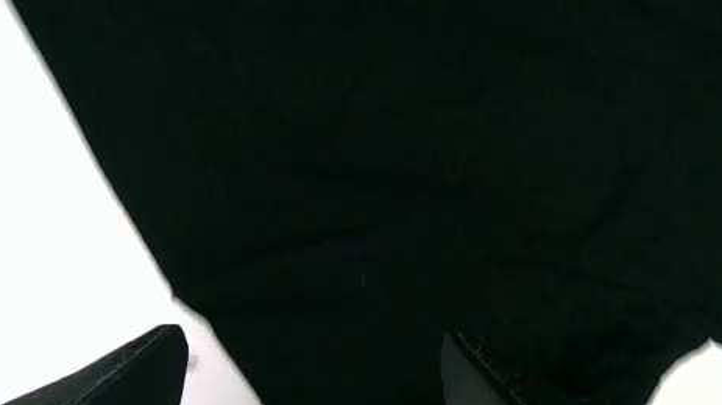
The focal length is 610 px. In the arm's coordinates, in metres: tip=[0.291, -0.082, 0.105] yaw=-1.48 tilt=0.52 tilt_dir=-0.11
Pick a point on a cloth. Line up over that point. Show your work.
Cloth: at (526, 120)
Going straight down, the gripper lands at: (297, 229)
Offset right in the picture ~ 0.083 m
Offset up in the picture ~ 0.041 m
Picture right, in the arm's axes = (cos(yaw), sin(yaw)) = (cos(-1.48), sin(-1.48)) = (0.091, -0.996)
Picture up, in the arm's axes = (-sin(yaw), cos(yaw)) = (0.996, 0.091)
Move = offset right * picture right + offset up * picture up = 0.083 * (0.091, -0.996) + 0.041 * (0.996, 0.091) = (0.048, -0.079) m
Goal = tip + move = (0.291, -0.082) + (0.048, -0.079) = (0.339, -0.161) m
Distance to move = sqrt(0.048**2 + (-0.079)**2) = 0.092 m
Lined up before the move (within 0.02 m)? 0.092 >= 0.02, so no
